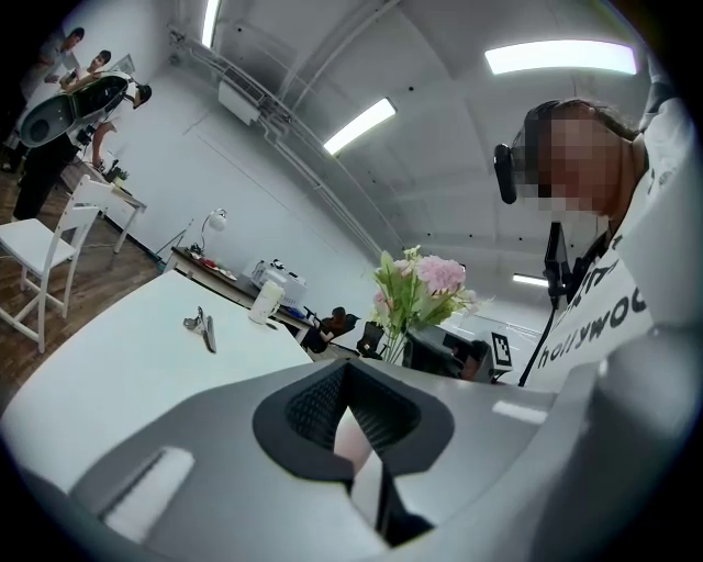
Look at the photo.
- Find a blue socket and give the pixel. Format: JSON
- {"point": null}
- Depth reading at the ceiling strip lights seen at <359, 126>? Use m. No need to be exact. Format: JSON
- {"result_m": 1.5}
